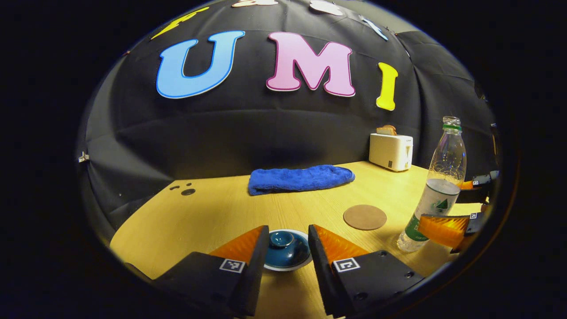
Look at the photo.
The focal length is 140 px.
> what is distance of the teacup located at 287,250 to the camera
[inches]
4.8 in.
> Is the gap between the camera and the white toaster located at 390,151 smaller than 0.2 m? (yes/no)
No.
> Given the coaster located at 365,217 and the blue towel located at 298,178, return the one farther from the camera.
The blue towel.
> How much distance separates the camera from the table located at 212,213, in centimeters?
30.5 cm.
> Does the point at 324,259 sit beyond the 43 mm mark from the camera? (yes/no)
Yes.
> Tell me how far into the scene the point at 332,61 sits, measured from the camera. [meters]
0.379 m.
